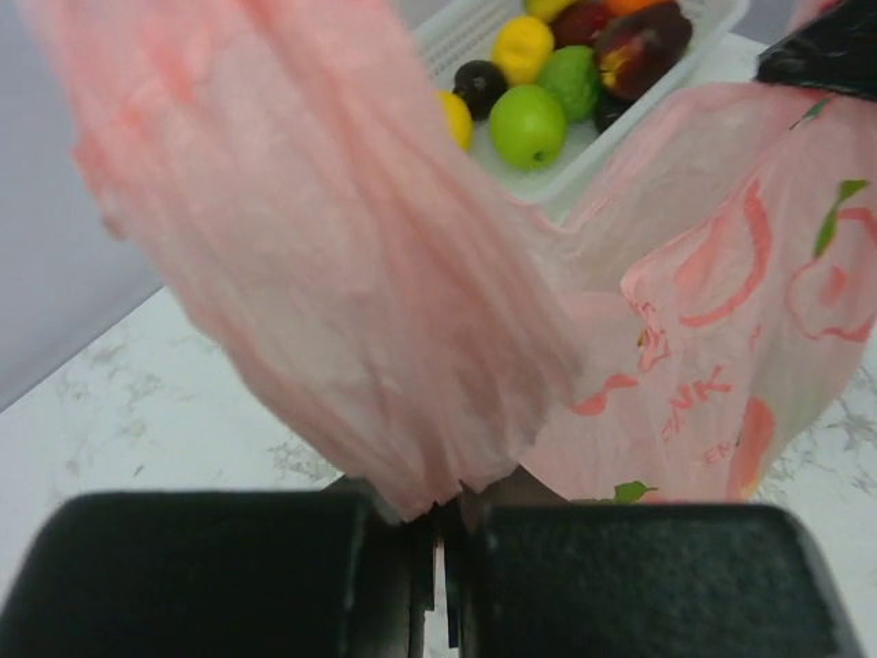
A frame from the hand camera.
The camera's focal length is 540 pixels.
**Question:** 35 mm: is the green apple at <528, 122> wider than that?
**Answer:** Yes.

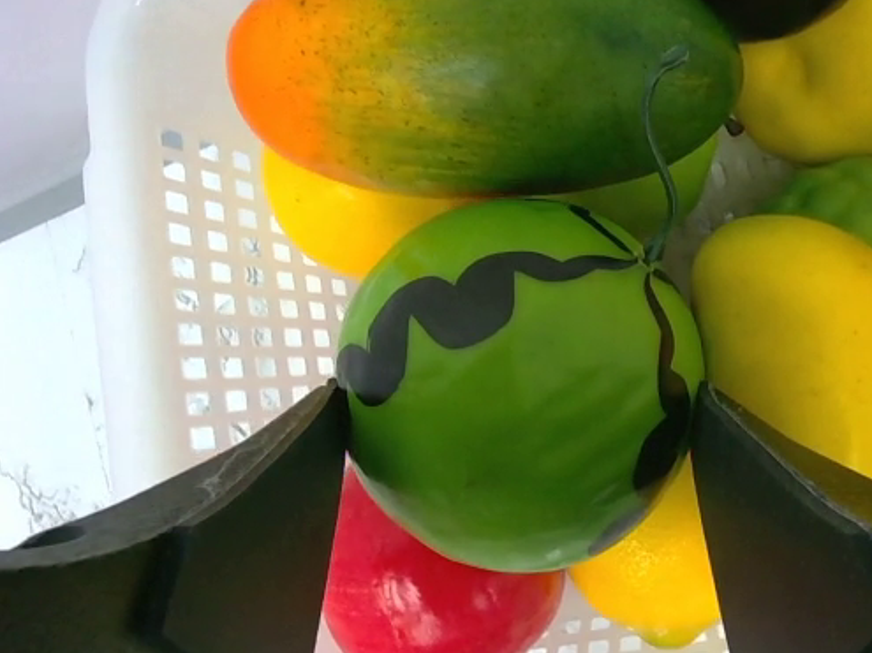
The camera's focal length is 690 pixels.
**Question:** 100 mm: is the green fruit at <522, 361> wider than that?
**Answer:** No.

